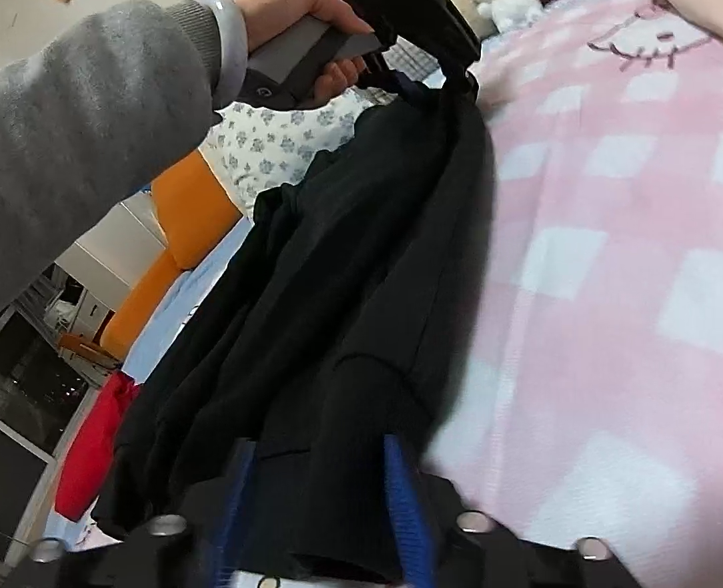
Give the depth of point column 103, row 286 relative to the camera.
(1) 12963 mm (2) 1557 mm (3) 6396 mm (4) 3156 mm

2

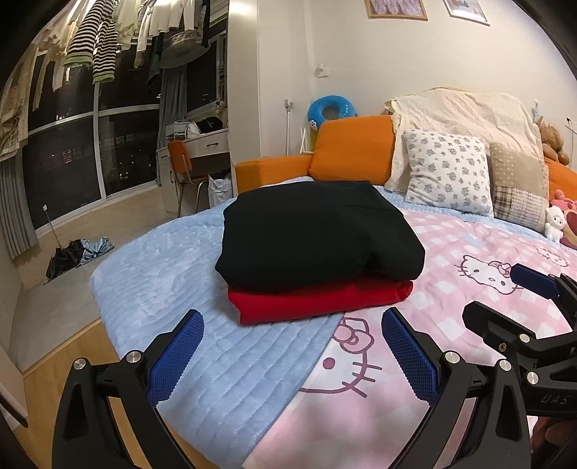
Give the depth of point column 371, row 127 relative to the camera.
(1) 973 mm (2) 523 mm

1

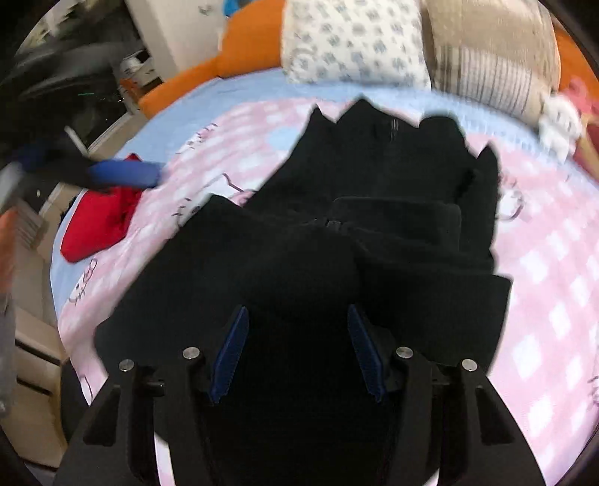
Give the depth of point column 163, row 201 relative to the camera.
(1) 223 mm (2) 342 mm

2

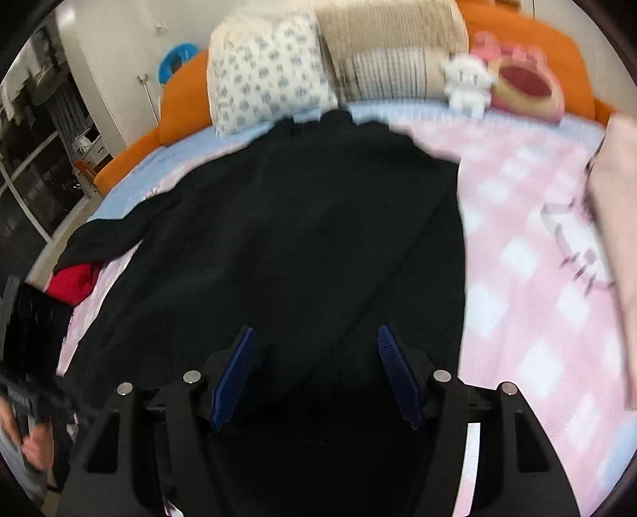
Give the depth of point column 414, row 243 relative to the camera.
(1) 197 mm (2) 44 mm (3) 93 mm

1

